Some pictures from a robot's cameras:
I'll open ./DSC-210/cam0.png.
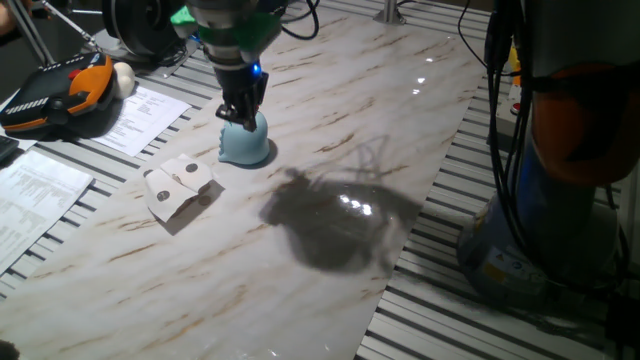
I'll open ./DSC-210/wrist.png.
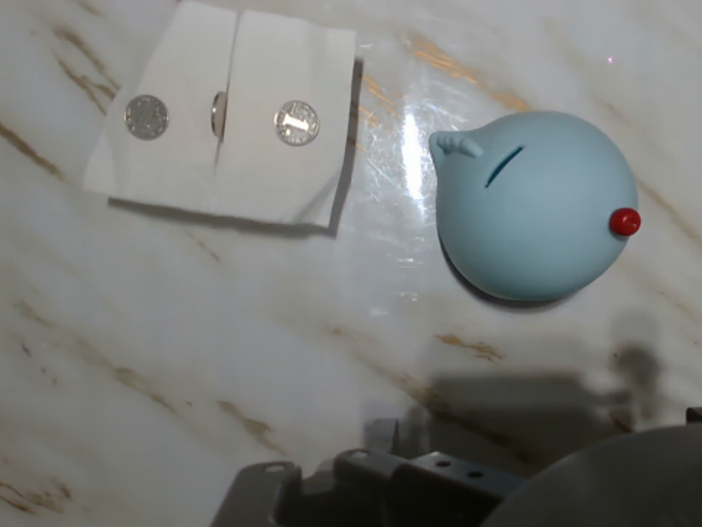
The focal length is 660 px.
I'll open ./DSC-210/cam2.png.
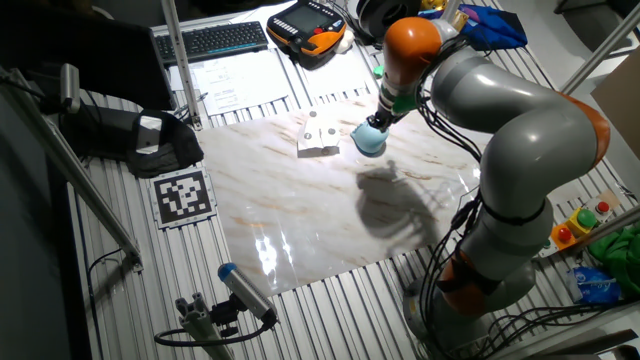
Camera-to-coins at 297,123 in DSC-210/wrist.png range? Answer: about 38 cm
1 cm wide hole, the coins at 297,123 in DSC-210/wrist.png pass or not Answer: nope
